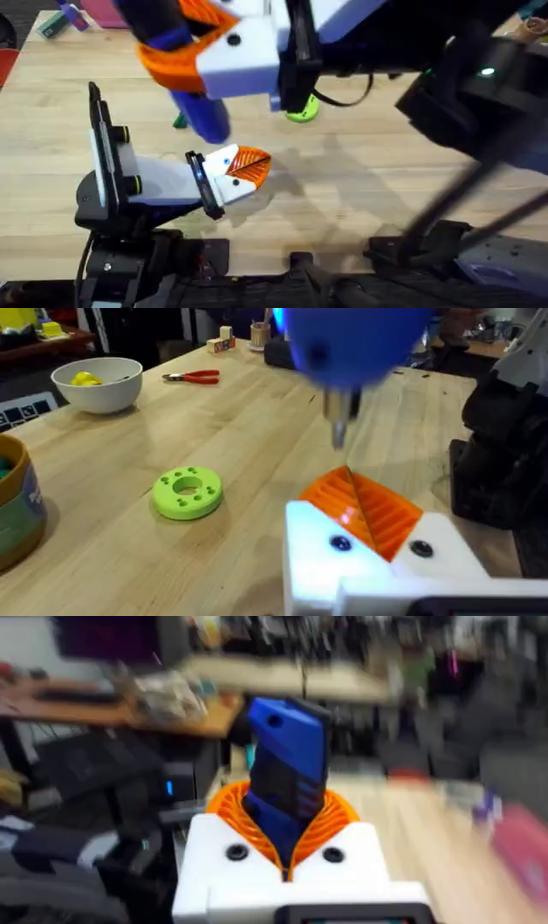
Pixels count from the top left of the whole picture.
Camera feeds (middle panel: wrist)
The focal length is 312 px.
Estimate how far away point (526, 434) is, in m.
0.36
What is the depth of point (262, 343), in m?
0.95
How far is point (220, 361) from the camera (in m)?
0.88
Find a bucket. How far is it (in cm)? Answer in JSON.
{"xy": [18, 509], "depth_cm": 30.1}
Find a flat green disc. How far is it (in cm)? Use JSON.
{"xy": [189, 491], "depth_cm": 42.0}
